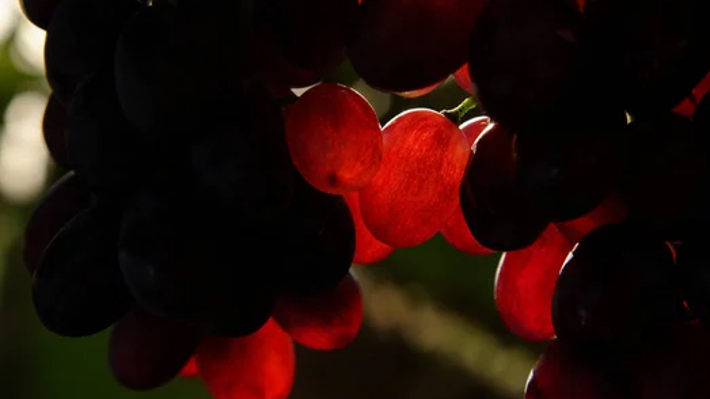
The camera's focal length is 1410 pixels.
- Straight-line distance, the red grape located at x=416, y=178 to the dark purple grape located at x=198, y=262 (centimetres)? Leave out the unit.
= 4.5
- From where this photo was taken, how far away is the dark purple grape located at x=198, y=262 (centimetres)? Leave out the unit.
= 20.5
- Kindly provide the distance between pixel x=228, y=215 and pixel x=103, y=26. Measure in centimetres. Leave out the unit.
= 3.4
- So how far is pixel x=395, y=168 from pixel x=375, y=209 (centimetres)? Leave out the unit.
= 0.8
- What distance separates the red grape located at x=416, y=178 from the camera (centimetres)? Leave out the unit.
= 23.4
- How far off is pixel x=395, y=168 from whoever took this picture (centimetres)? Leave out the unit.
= 23.5
